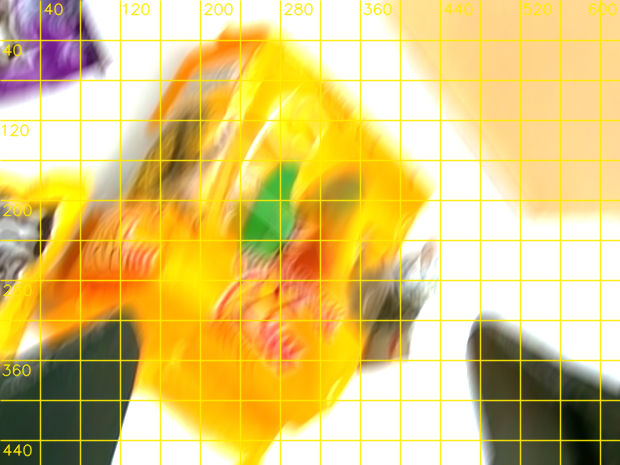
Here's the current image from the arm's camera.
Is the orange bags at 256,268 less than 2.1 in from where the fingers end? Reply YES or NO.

NO

